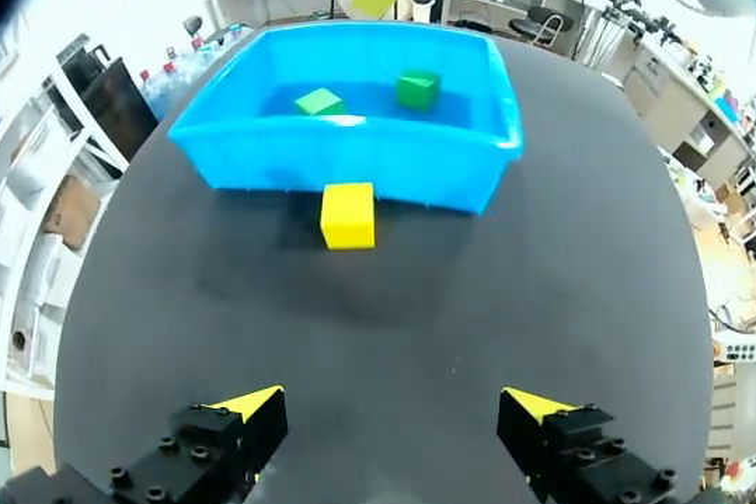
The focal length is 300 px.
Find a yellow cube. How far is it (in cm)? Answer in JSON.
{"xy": [347, 204], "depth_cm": 16.7}
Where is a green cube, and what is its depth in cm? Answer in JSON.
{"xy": [319, 103], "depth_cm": 19.7}
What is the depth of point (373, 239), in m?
0.183
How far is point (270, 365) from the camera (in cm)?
16.5
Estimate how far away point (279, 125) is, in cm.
13.8
